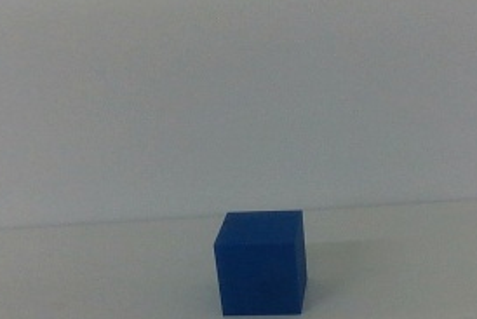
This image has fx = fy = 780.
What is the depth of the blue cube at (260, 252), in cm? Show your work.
True size ≈ 6.8 cm
Endpoints: (260, 211), (260, 314)
Size in the image = 314 − 211 = 103 px
Distance from the camera = focal length × true size ÷ size in the image = 780 × 6.8 ÷ 103 = 51.5 cm
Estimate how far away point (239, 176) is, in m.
0.648
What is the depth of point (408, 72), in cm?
60.8
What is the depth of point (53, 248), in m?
0.624
